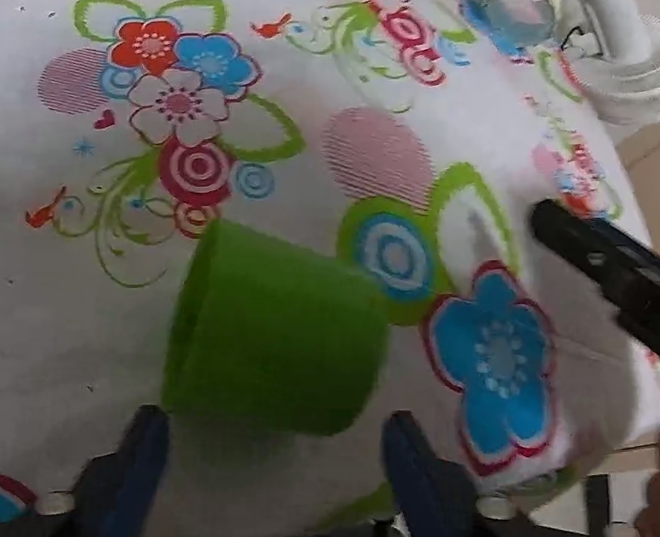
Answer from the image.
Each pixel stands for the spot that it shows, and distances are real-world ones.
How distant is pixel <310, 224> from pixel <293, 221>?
0.3 inches
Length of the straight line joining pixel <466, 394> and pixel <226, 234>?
4.7 inches
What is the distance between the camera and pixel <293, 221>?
6.7 inches
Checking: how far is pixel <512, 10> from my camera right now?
12.1 inches
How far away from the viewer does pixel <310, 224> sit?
6.8 inches
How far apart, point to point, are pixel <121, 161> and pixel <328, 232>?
3.2 inches
